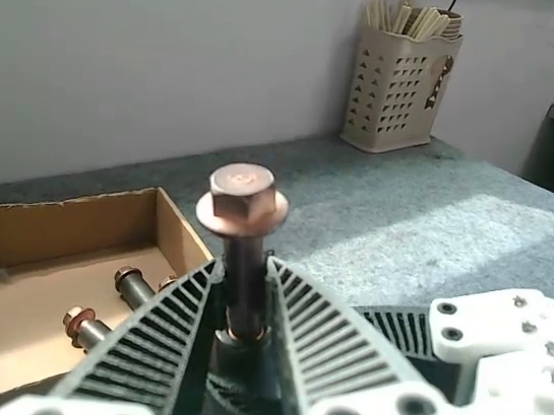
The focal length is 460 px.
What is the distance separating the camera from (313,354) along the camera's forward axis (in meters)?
0.090

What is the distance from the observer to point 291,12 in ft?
1.699

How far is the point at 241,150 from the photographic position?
0.586 m

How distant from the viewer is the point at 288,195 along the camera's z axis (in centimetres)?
50.4

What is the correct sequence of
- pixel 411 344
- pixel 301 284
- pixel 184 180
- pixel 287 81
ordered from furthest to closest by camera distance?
1. pixel 287 81
2. pixel 184 180
3. pixel 411 344
4. pixel 301 284

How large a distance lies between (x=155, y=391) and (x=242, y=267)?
0.040m

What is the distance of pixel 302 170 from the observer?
0.564 metres

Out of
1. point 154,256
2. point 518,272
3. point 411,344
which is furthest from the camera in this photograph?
point 518,272

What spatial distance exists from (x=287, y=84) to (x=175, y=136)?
15.7 centimetres

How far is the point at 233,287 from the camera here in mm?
121

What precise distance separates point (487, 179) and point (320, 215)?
0.286 metres

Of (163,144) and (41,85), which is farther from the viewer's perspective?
(163,144)

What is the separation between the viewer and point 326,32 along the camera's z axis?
1.843 feet

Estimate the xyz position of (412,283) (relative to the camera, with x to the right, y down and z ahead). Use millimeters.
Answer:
(116, 65, 400)

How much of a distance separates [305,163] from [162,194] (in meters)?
0.257

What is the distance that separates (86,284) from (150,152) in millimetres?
218

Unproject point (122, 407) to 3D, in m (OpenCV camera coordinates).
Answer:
(-0.025, 0.033, 0.075)

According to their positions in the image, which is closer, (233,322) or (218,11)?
(233,322)

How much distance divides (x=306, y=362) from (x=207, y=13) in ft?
1.460

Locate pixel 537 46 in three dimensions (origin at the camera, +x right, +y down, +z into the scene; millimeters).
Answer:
(428, -266, 768)

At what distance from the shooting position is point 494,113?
2.651 feet

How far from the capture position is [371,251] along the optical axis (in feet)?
1.420

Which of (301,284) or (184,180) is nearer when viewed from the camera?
(301,284)
